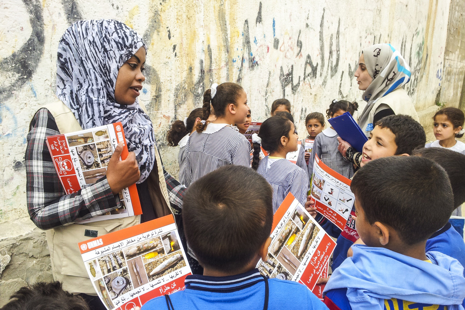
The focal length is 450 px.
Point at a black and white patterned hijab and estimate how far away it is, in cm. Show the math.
Pixel: (99, 81)
Edges: (77, 22), (145, 178)
Span in the image = √((145 − 77)² + (178 − 22)²) = 170 px
Real span ≈ 51.7 cm
Distance = focal length × real span ÷ span in the image = 450 × 51.7 ÷ 170 = 136.9 cm
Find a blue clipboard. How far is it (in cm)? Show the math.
Pixel: (349, 130)
Edges: (336, 117), (362, 148)
Span in the image = √((362 − 336)² + (148 − 117)²) = 40 px
Real span ≈ 17.9 cm
Distance = focal length × real span ÷ span in the image = 450 × 17.9 ÷ 40 = 201.4 cm
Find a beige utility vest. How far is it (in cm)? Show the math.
Pixel: (75, 233)
Edges: (74, 291), (139, 104)
Span in the image = √((139 − 74)² + (291 − 104)²) = 198 px
Real span ≈ 57.3 cm
Distance = focal length × real span ÷ span in the image = 450 × 57.3 ÷ 198 = 130.2 cm
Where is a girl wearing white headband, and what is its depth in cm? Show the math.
Pixel: (217, 135)
Edges: (187, 186), (238, 85)
Span in the image = √((238 − 187)² + (186 − 85)²) = 113 px
Real span ≈ 53.2 cm
Distance = focal length × real span ÷ span in the image = 450 × 53.2 ÷ 113 = 211.9 cm
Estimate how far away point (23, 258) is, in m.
1.938
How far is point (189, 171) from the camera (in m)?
2.188
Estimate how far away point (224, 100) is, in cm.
223.4
